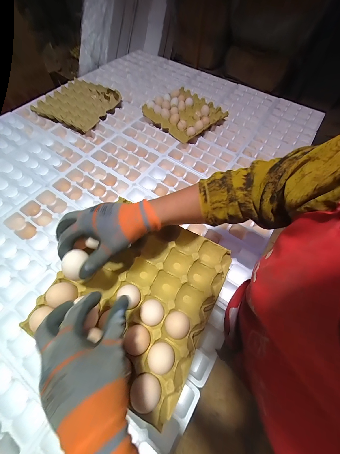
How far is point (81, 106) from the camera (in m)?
0.82
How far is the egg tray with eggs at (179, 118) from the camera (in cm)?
81.9
